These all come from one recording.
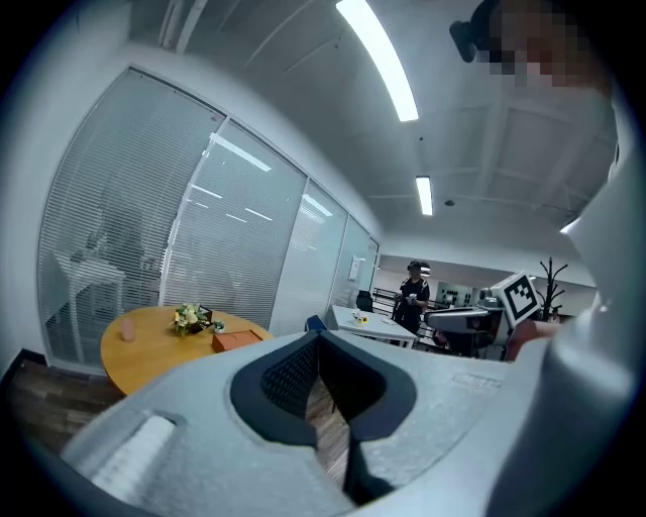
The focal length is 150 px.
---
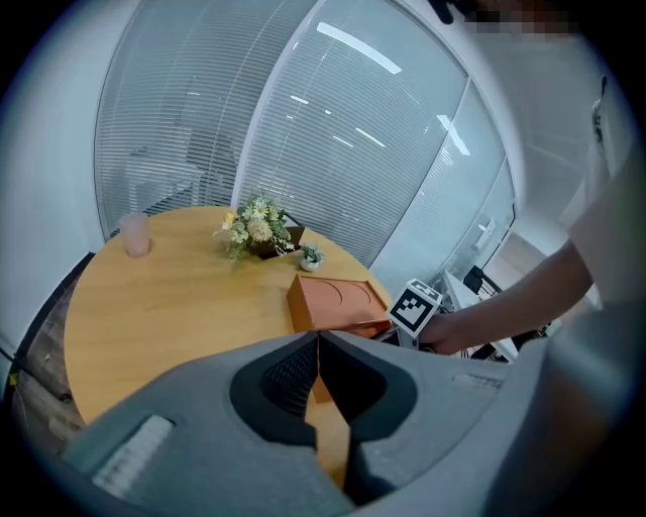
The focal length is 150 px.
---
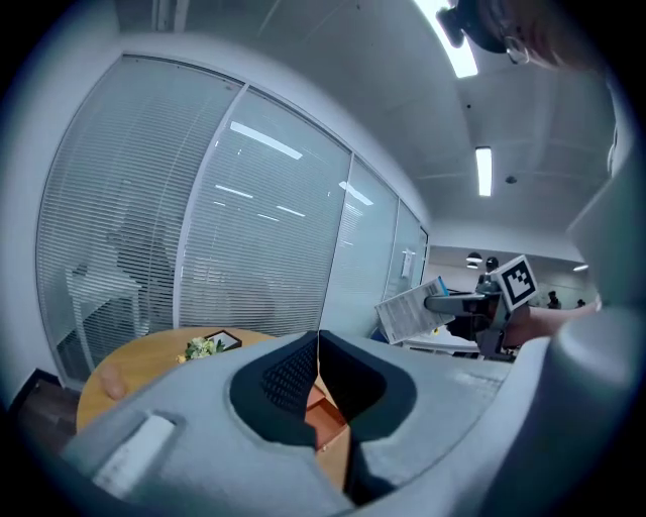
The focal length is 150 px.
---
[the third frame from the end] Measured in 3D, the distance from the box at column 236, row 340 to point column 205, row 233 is 0.86 meters.
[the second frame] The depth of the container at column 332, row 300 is 0.35 meters.
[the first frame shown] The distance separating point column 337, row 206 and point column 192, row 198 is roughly 1.96 meters.
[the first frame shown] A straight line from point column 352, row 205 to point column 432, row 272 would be 3.67 meters long.
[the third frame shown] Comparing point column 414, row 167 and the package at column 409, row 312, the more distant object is point column 414, row 167.
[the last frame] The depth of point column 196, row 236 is 0.70 meters.
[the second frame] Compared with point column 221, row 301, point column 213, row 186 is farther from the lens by 0.36 meters.
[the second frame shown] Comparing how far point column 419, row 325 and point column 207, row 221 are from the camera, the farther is point column 207, row 221.
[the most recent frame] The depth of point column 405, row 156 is 2.18 meters.
